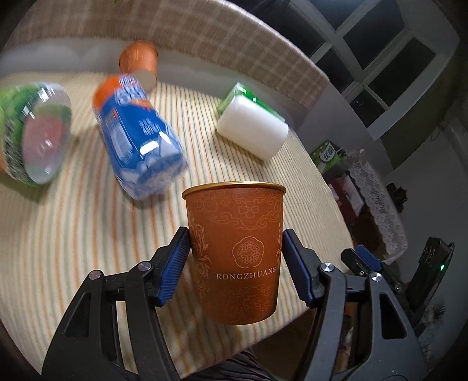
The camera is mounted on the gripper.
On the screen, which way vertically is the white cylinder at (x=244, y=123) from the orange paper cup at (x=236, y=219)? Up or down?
up
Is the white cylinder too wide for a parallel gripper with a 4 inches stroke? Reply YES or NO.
NO
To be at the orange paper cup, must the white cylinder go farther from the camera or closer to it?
closer
